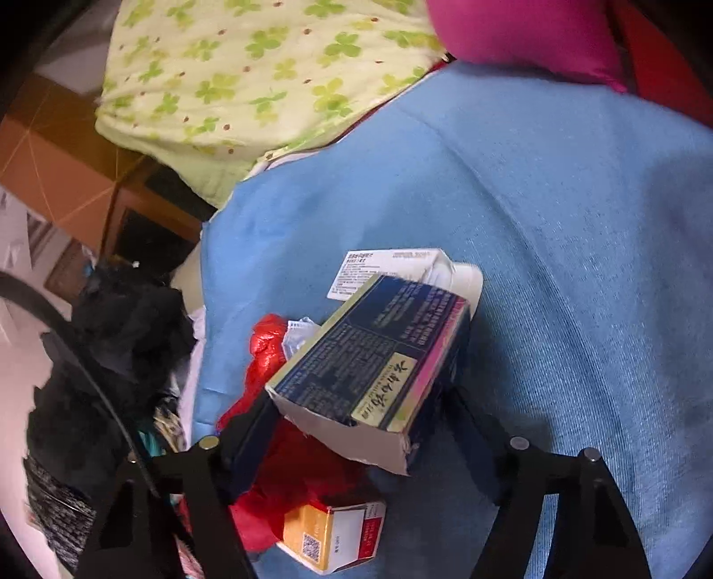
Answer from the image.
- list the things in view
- Gripper jaws, dark blue carton, white printed box, red plastic bag, small orange and white box, blue cloth, clover-print fabric, pink cushion, black fabric pile, brown furniture and a dark cable.
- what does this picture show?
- A black two-jaw gripper at a dark blue printed carton, over a blue cloth with a red plastic bag and other small boxes.
- The red bag at pixel x=267, y=348 vs point x=208, y=457, which is nearer the lens?
- point x=208, y=457
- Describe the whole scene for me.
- A gripper has its two black jaws around a dark blue carton above a blue fabric surface. A red plastic bag, a white printed box and a small orange, white and red box are near it. Behind are a pale yellow cloth with green clover prints, a pink cushion, and a pile of black fabric off to the left.
- depth check: point x=179, y=351 beyond the dark blue carton at pixel x=374, y=360? Return a boolean.
- true
- Need depth of the white box at pixel x=400, y=267 from the camera.
- roughly 178 mm
- How far does the camera sit from the orange box at pixel x=330, y=539?
- roughly 107 mm
